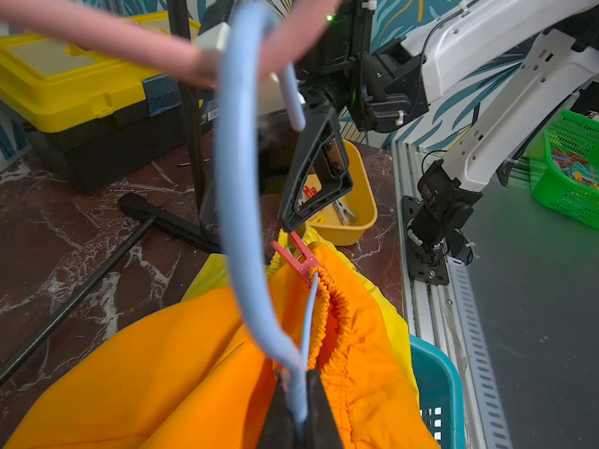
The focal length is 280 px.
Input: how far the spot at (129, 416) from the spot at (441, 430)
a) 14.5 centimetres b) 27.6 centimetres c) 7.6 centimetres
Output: b)
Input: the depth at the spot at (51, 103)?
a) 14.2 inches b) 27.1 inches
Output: a)
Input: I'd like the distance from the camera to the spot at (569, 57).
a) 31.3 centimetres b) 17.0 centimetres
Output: a)
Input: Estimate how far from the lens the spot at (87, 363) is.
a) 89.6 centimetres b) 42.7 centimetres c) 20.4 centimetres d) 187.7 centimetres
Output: c)
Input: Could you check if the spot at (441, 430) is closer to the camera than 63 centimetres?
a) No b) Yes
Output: b)
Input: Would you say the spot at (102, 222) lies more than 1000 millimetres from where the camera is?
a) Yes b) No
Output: b)
